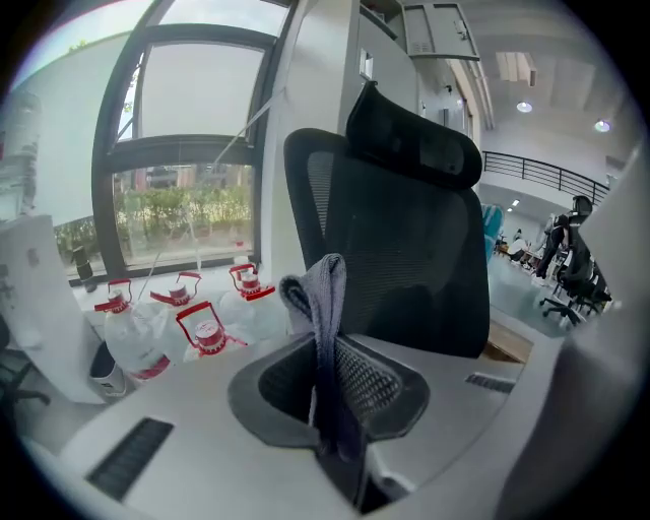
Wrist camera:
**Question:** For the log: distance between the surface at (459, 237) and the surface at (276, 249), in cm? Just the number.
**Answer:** 65.3

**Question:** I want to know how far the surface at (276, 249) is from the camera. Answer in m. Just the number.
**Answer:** 0.653

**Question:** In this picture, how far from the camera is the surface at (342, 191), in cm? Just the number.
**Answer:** 24.4

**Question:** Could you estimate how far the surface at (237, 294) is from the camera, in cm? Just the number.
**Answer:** 59.5

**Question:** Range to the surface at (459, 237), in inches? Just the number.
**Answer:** 13.3

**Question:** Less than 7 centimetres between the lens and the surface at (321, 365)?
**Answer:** no

